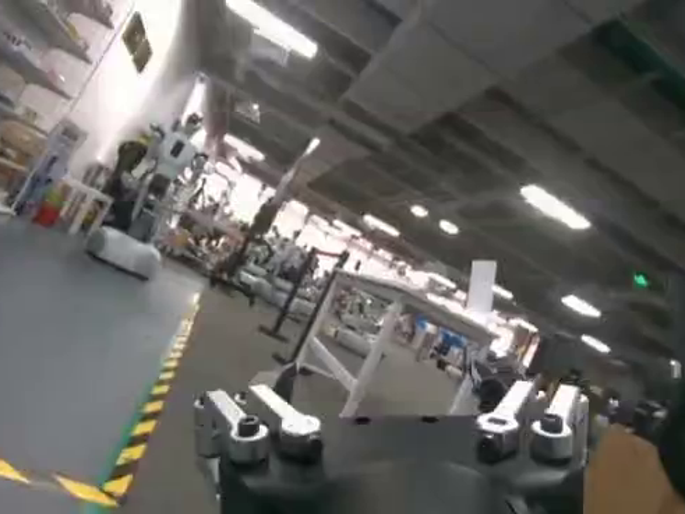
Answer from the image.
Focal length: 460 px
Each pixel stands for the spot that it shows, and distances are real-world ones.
the point at (470, 43) to the point at (451, 91) dist = 0.92 m
est. distance the point at (152, 211) to the point at (632, 81) = 5.04 m
closer to camera (the point at (152, 211) vs the point at (632, 81)) = The point at (632, 81)
the point at (614, 98) depth = 4.36 m
deeper of the point at (451, 91) and the point at (470, 43) = The point at (451, 91)
estimated depth of the point at (589, 176) = 5.78 m
the point at (614, 98)–the point at (589, 176) distance = 1.61 m
estimated depth of the point at (604, 90) = 4.33 m
